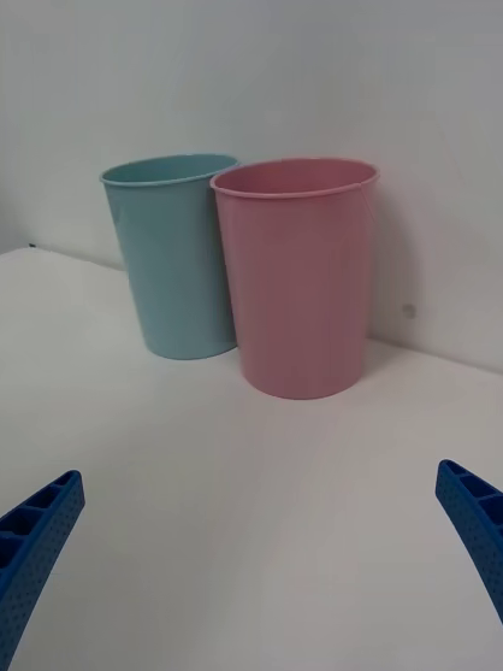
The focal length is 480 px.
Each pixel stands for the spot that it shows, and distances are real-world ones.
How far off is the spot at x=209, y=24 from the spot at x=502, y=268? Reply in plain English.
Just about 427 millimetres.
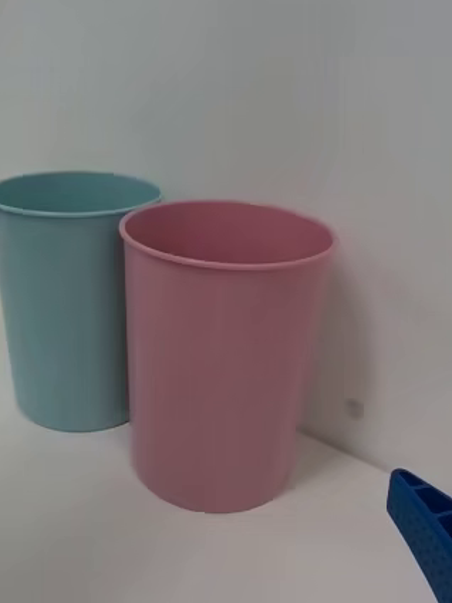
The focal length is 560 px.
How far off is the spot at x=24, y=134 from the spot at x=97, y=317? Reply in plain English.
Just about 329 millimetres.
